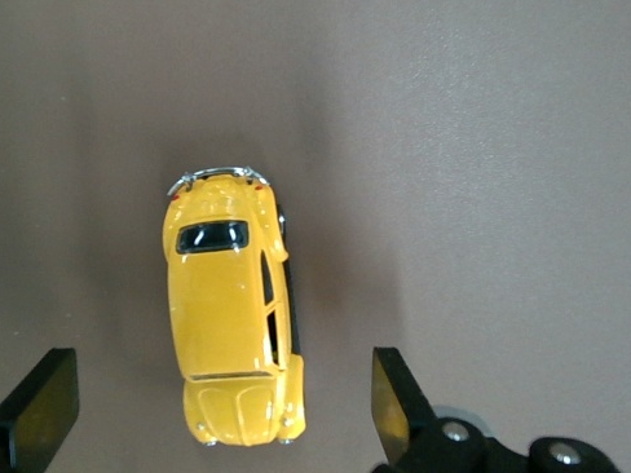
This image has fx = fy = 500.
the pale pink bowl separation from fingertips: not visible
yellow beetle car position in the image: (230,319)
